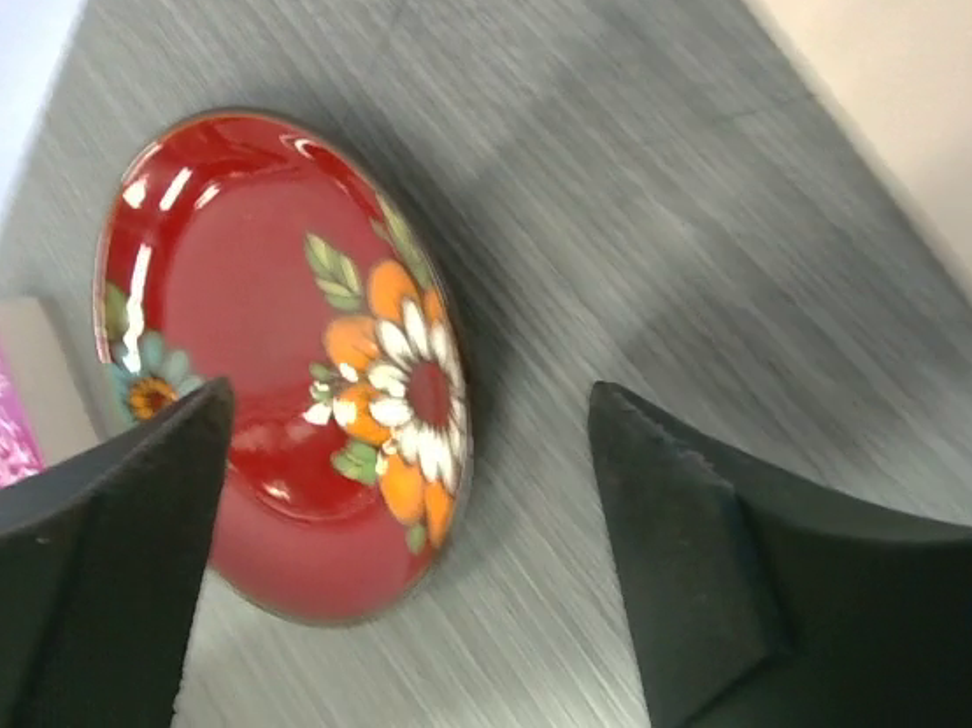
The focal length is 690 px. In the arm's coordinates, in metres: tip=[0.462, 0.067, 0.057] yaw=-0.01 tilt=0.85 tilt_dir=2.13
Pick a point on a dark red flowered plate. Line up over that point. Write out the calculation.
Dark red flowered plate: at (274, 360)
Spot straight below the gripper: (463, 372)
Gap right in the picture ≈ -0.075 m
Gap up in the picture ≈ -0.010 m
Picture right, in the arm's axes = (cos(yaw), sin(yaw)) = (cos(-0.01), sin(-0.01)) = (1.000, -0.010)
Picture up, in the arm's axes = (-sin(yaw), cos(yaw)) = (0.010, 1.000)
Move = gap right · picture right + gap up · picture up = -0.075 · (1.000, -0.010) + (-0.010) · (0.010, 1.000) = (-0.075, -0.009) m
Goal = tip + move = (0.462, 0.067) + (-0.075, -0.009) = (0.387, 0.058) m
Length of the move = √((-0.075)² + (-0.009)²) = 0.076 m
Already lined up (within 0.02 m)? 0.076 ≥ 0.02, so no
